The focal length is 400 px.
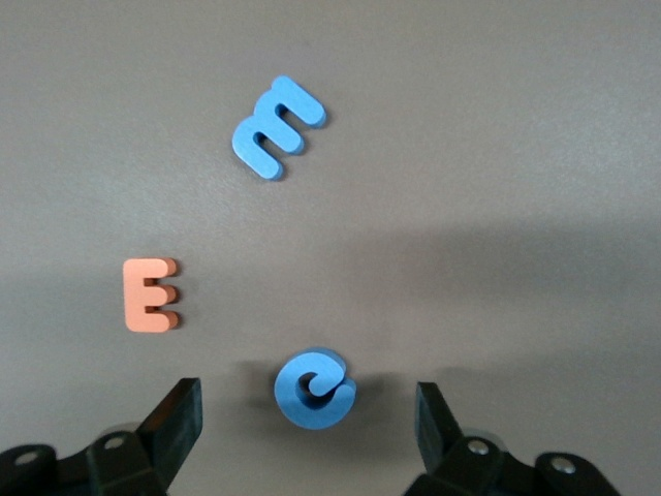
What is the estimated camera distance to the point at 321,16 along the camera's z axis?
0.160m

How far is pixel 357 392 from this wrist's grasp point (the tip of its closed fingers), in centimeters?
2.2

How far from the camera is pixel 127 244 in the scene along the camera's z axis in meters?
0.175

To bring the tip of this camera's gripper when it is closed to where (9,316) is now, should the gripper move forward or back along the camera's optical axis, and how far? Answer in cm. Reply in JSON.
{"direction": "forward", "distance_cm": 2.0}

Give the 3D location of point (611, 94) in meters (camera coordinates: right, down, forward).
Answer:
(0.106, -0.060, 0.152)

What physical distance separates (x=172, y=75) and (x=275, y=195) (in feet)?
0.220

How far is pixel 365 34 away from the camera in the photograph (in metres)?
0.159

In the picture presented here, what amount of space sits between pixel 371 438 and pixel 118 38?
202 mm

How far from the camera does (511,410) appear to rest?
0.538 feet

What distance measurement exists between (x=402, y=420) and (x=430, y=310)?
0.048 metres

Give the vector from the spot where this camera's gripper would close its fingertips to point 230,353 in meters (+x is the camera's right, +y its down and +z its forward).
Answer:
(-0.035, -0.018, 0.010)

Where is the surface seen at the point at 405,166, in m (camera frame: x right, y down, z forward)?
(0.029, -0.034, 0.161)

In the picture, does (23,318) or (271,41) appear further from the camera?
(23,318)

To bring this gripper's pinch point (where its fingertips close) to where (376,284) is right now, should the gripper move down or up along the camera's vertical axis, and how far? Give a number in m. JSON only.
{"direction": "up", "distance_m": 0.049}

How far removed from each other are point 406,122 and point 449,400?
0.115 metres

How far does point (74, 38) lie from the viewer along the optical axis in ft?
0.562

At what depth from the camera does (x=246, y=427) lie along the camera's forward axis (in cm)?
17.6

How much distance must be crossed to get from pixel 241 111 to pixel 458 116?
0.088 metres

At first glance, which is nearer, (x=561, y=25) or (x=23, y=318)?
(x=561, y=25)

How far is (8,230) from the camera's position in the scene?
18.1 cm

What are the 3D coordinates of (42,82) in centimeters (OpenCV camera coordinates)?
(-12.8, -7.5, 17.4)

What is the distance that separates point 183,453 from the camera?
0.136 meters

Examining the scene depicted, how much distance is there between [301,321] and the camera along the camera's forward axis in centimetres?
17.0

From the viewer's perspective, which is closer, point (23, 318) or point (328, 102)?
point (328, 102)

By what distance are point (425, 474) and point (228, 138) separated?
0.462 feet
